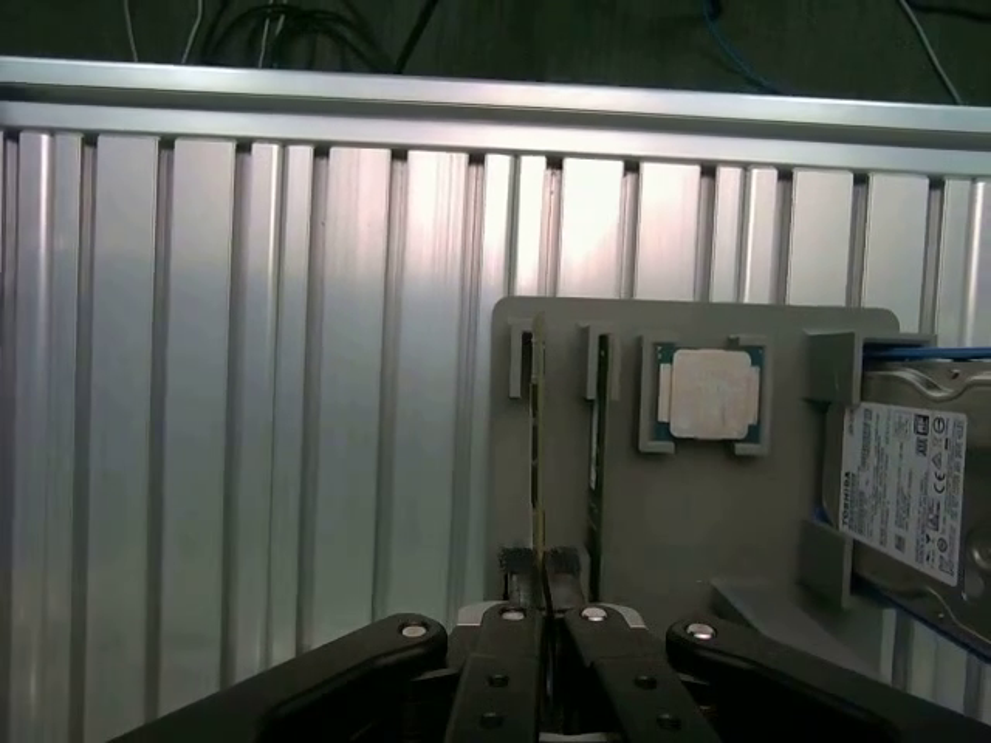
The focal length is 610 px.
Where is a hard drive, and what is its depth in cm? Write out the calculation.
Position in the image: (906, 496)
Opposite edges: (906, 361), (906, 610)
Apparent size = 610 - 361 = 249 px
True size ≈ 10.1 cm
Depth = focal length × true size / apparent size = 610 × 10.1 / 249 = 24.7 cm
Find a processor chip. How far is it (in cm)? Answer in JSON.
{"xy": [711, 395], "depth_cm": 29.3}
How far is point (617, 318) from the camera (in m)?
0.305
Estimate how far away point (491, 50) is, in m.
1.119
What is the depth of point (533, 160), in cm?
31.1
